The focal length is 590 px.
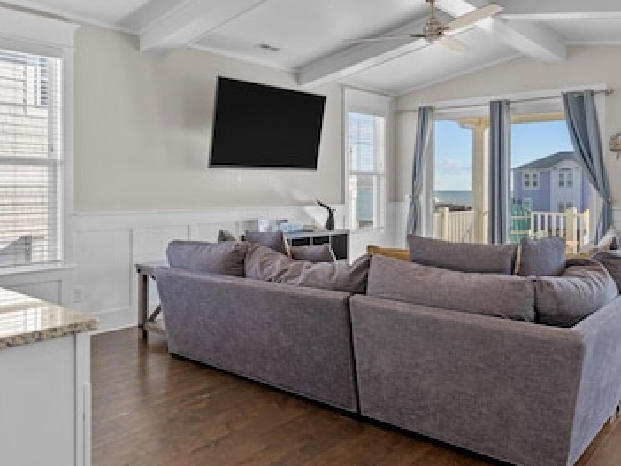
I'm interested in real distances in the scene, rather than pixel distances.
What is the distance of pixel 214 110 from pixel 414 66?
2684mm

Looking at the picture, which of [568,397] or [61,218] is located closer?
[568,397]

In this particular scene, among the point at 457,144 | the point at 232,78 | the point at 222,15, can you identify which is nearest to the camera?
the point at 222,15

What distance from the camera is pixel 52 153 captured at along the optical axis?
471 centimetres

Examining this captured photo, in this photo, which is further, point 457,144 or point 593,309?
point 457,144

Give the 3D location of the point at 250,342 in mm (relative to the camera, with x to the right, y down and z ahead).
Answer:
(-341, 625, 3494)

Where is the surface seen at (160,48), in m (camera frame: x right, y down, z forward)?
(-1.28, -1.58, 5.04)

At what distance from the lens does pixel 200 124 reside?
18.7 feet

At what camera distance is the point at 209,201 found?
588cm

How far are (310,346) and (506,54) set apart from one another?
5.05 m

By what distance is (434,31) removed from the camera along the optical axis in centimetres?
403

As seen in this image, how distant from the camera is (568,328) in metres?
2.39

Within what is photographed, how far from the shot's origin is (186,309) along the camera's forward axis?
386 centimetres

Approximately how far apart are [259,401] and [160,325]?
183 cm

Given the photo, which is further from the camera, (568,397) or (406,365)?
(406,365)

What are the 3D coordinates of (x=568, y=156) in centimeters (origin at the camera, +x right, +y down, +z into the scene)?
(296, -87, 659)

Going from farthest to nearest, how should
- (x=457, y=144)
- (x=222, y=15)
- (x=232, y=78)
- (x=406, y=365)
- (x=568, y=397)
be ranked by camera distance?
(x=457, y=144) > (x=232, y=78) > (x=222, y=15) > (x=406, y=365) > (x=568, y=397)

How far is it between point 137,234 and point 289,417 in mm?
2731

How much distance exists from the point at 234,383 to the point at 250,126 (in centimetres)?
296

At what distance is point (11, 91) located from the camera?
14.6ft

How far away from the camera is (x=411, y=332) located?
2.72 metres

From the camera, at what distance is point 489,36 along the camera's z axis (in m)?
6.08

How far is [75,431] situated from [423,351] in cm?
160
